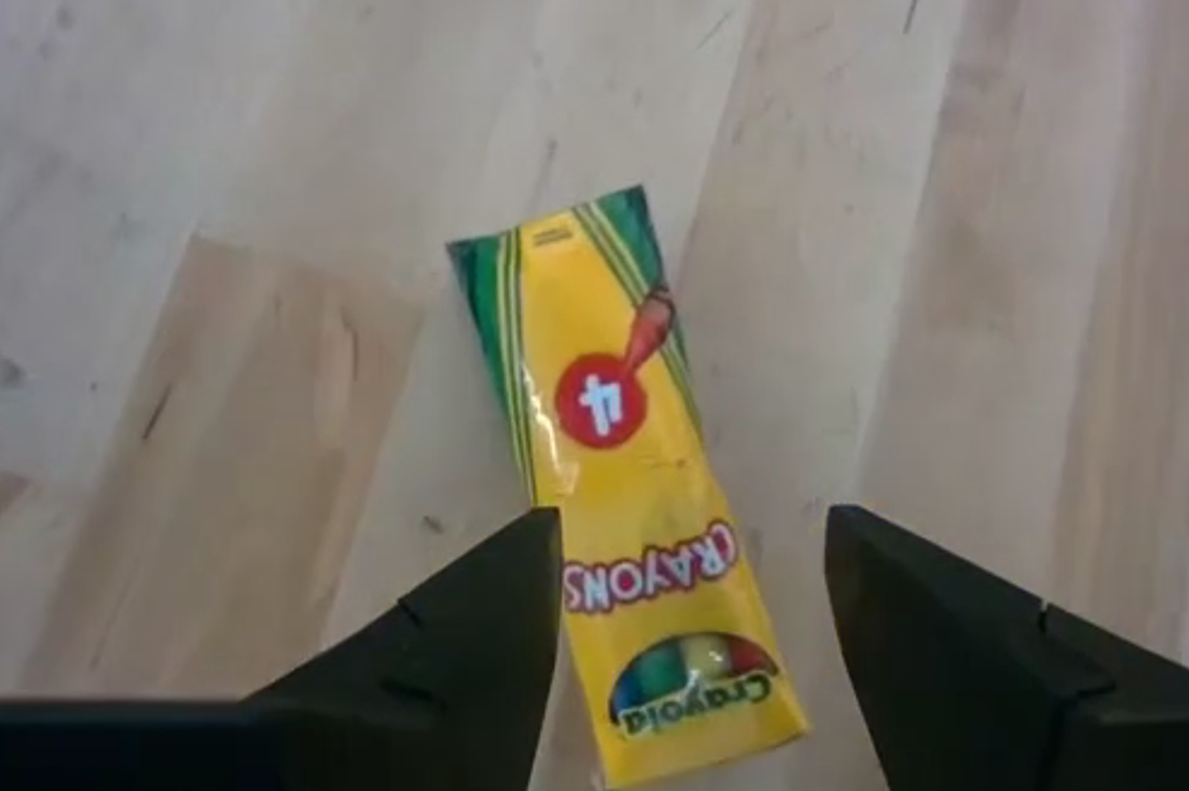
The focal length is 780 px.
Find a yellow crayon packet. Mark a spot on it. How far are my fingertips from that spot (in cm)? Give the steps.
Where the fingertips would meet: at (701, 534), depth ≈ 11.0 cm
Yellow crayon packet: at (633, 497), depth ≈ 12.4 cm
Forward = object depth - fingertip depth = 12.4 - 11.0 = 1.4 cm
Right of the fingertips ≈ -0.9 cm
Down from the fingertips ≈ -0.3 cm
Total distance = sqrt(forward^2 + right^2 + down^2) = sqrt(1.4^2 + (-0.9)^2 + (-0.3)^2) = 1.7 cm
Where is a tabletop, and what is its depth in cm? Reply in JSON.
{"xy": [138, 244], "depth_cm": 13.5}
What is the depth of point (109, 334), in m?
0.133
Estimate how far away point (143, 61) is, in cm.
13.9
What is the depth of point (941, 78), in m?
0.168
